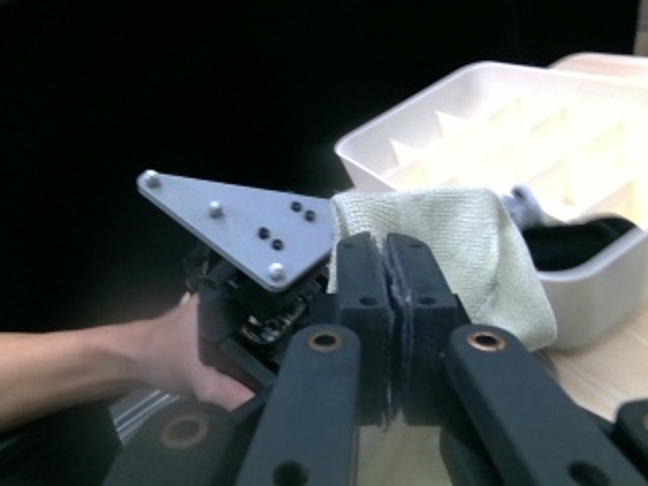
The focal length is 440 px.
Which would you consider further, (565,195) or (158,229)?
(158,229)

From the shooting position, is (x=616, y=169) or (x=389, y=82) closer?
(x=616, y=169)

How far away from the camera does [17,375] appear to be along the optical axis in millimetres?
306

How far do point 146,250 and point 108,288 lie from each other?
124 millimetres

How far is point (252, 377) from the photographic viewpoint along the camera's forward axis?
0.19 m

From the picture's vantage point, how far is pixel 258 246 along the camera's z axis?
0.17 meters

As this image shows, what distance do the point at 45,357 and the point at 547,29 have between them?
4.687 feet

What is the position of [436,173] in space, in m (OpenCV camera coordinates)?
(0.109, -0.068, 0.424)

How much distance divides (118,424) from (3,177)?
79.4 cm

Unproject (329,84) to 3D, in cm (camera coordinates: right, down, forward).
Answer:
(1.3, -39.9, 110.1)

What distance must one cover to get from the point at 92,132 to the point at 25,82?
134mm

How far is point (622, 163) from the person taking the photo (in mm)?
364

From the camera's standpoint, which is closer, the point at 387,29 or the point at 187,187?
the point at 187,187

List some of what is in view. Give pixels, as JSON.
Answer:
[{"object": "pale green cloth", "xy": [448, 244]}]

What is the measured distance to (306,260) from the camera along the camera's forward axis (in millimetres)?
167

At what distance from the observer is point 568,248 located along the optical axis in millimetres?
242

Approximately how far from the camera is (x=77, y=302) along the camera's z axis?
1015 mm

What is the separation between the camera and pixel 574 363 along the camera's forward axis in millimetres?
262
